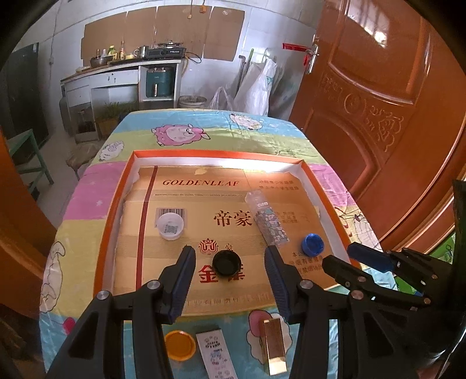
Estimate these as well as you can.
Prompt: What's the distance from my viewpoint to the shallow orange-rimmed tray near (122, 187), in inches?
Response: 8.1 inches

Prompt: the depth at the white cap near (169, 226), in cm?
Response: 18.9 centimetres

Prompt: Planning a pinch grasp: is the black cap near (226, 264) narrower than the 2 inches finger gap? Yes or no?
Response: Yes

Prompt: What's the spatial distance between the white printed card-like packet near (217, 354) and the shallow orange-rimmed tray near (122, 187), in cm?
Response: 22.4 centimetres

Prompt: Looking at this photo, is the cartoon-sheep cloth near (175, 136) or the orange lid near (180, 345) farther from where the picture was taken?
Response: The cartoon-sheep cloth

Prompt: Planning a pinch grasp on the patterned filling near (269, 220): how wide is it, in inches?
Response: 1.0 inches

